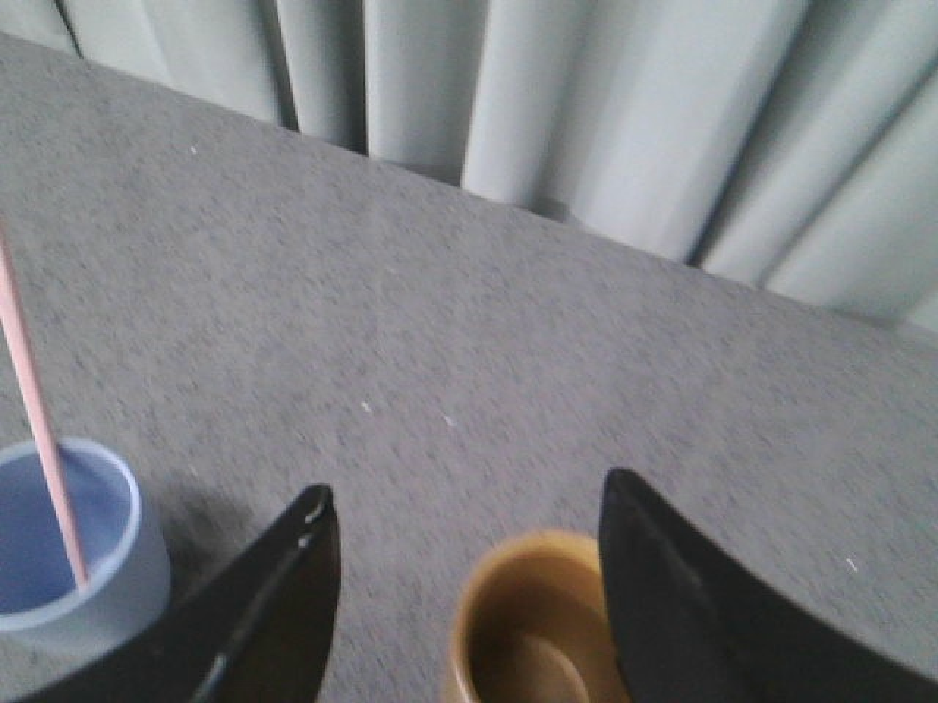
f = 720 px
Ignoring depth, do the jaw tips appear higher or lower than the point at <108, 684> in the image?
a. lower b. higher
b
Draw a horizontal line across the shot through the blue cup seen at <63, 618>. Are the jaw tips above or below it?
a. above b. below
a
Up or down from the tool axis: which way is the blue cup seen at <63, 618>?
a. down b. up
a
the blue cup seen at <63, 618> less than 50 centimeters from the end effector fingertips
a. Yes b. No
a
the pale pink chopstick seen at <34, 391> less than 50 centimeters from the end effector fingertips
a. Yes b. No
a
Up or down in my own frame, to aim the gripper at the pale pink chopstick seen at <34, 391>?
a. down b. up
a
